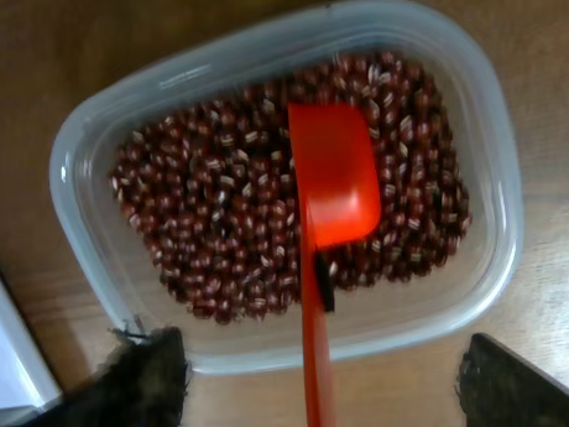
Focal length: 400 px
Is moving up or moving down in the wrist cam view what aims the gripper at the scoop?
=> Camera frame says up.
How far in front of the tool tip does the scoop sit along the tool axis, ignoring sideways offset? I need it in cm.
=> Approx. 6.8 cm.
